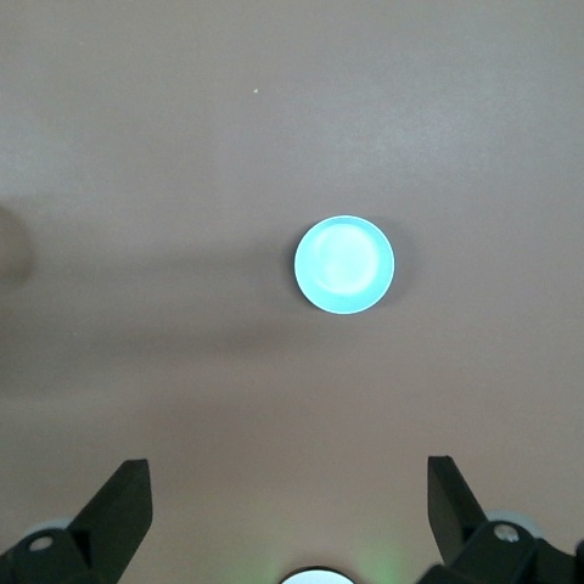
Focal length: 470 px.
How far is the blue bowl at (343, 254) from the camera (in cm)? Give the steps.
True span ≈ 12.1 cm
Opposite edges: (344, 215), (344, 313)
Span in the image = 313 - 215 = 98 px
Depth = focal length * true span / span in the image = 470 * 12.1 / 98 = 58.0 cm
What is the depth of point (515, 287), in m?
0.616
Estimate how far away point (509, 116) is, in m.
0.567
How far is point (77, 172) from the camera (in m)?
0.588
